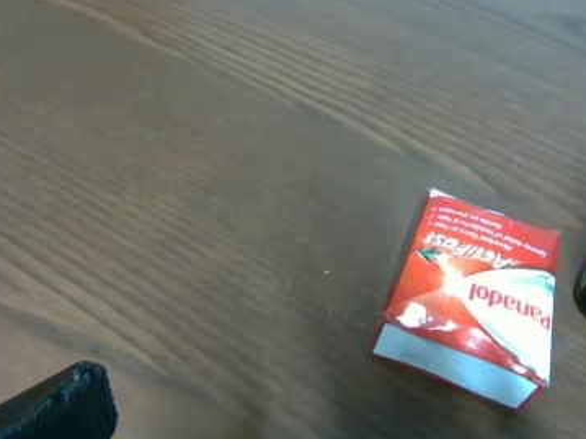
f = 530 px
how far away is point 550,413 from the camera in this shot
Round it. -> 22 cm.
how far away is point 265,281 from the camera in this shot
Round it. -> 26 cm.
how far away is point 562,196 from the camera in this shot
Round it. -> 31 cm.
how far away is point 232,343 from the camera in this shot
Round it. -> 24 cm.
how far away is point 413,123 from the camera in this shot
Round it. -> 34 cm.
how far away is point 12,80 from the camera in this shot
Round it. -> 34 cm.
